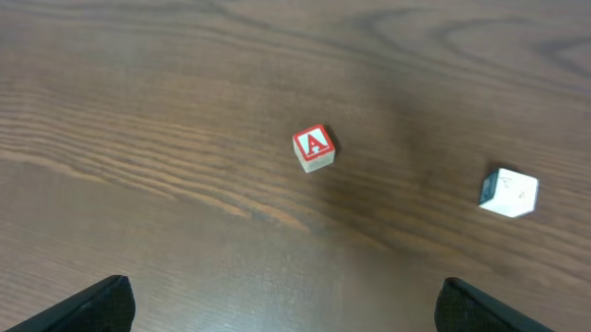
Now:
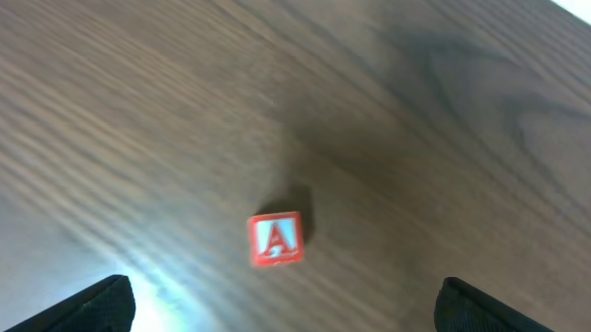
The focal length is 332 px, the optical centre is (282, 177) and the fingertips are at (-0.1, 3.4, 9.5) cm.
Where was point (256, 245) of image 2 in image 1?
[302, 150]
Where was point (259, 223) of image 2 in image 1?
[299, 137]
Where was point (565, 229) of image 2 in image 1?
[512, 89]
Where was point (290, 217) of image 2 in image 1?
[317, 128]
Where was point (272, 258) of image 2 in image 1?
[315, 154]
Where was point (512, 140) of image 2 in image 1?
[448, 50]
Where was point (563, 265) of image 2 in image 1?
[523, 111]
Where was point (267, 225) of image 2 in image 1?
[304, 136]
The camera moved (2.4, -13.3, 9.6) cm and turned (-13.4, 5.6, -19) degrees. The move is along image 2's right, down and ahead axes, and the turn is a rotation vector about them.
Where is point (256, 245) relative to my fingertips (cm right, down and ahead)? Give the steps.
Match in image 1: (302, 150)
Lens distortion: small
Without the rotation = (302, 150) rotated by (13.4, -5.6, 19) degrees = (291, 73)
Shift in y = 73 - 245 = -172 px
Pixels from centre = 73 - 177 = -104 px
Depth = (focal length * move down - pixels from centre * move ahead) / shift = (332 * (-13.3) - (-104) * 9.6) / (-172) = (-4415.6 - (-998.4)) / (-172) = -3417.2 / (-172) = 19.9 cm
Right of the camera = (x - centre x) * depth / focal length = (256 - 282) * 19.9 / 332 = -1.6 cm
Down from the camera = (y - centre y) * depth / focal length = (245 - 177) * 19.9 / 332 = 4.1 cm
Offset = (right, down, depth) - fingertips = (-1.6, 4.1, 19.9) - (-0.1, 3.4, 9.5) = (-1.5, 0.7, 10.4) cm
Would closing now pinch that exact spot? no
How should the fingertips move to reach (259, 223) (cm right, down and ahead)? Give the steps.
Match in image 1: (299, 137)
Lens distortion: small
Without the rotation = (299, 137) rotated by (13.4, -5.6, 19) degrees = (293, 59)
Shift in y = 59 - 223 = -164 px
Pixels from centre = 59 - 177 = -118 px
Depth = (focal length * move down - pixels from centre * move ahead) / shift = (332 * (-13.3) - (-118) * 9.6) / (-164) = (-4415.6 - (-1132.8)) / (-164) = -3282.8 / (-164) = 20.0 cm
Right of the camera = (x - centre x) * depth / focal length = (259 - 282) * 20.0 / 332 = -1.4 cm
Down from the camera = (y - centre y) * depth / focal length = (223 - 177) * 20.0 / 332 = 2.8 cm
Offset = (right, down, depth) - fingertips = (-1.4, 2.8, 20.0) - (-0.1, 3.4, 9.5) = (-1.3, -0.6, 10.5) cm
Would closing now pinch that exact spot? no
